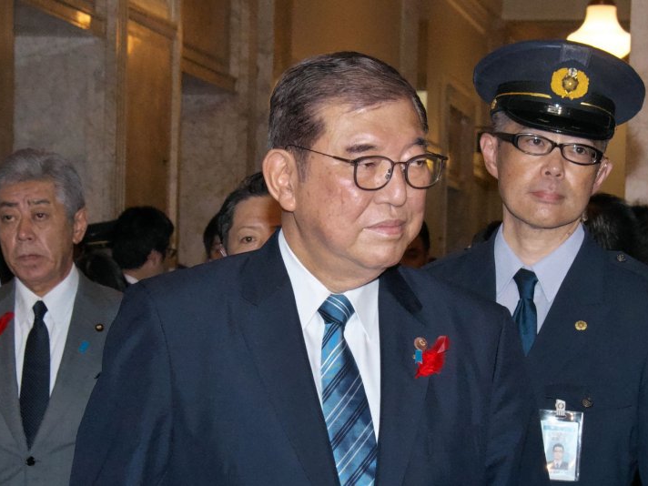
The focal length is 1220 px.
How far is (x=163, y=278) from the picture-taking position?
6.93 feet

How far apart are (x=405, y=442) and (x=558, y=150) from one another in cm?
106

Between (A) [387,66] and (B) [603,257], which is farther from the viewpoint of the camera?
(B) [603,257]

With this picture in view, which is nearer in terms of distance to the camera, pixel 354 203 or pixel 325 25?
pixel 354 203

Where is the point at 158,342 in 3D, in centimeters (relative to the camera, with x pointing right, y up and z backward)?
(-27, -17, -202)

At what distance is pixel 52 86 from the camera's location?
9.06 metres

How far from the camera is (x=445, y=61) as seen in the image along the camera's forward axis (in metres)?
17.3

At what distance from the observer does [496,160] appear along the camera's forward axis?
119 inches

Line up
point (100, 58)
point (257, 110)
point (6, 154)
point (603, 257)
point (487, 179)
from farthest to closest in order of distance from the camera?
point (487, 179) → point (257, 110) → point (100, 58) → point (6, 154) → point (603, 257)

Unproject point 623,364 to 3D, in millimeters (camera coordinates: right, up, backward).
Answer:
(670, -272, -2720)

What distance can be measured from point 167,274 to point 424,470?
0.55 metres

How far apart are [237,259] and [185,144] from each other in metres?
9.76

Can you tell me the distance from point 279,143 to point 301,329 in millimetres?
358

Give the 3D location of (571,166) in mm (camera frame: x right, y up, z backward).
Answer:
(577, 180, -2841)

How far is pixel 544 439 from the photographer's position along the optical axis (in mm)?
2640

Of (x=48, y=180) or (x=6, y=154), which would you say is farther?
(x=6, y=154)

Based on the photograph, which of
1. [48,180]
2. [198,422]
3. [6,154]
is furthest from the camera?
[6,154]

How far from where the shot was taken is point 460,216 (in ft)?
61.2

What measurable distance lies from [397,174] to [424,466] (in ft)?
1.64

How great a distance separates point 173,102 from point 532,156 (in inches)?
304

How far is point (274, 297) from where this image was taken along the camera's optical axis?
2.14m

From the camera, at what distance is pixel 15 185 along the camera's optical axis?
3.92 metres

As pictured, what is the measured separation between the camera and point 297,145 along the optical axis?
7.18 ft
